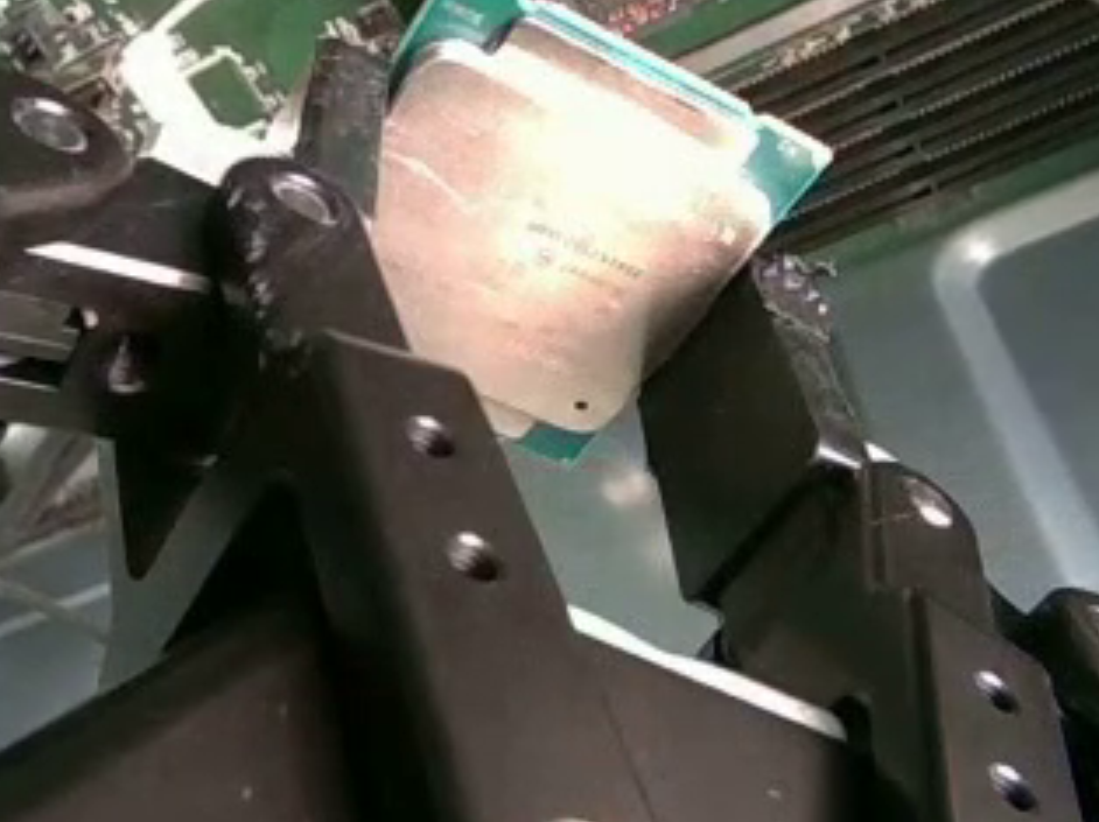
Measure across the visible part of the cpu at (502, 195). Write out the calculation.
Actual size ≈ 4.1 cm
Endpoints: (381, 130), (708, 305)
Size in the image = √((708 - 381)² + (305 - 130)²) = 371 px
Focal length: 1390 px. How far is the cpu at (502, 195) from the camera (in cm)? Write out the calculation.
Depth = focal length · actual size / size in the image = 1390 · 4.1 / 371 = 15.4 cm
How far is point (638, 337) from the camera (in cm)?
15.5
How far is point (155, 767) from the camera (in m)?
0.067
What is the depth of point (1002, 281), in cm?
26.1
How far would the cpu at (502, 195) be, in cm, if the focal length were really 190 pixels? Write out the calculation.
Depth = focal length · actual size / size in the image = 190 · 4.1 / 371 = 2.1 cm
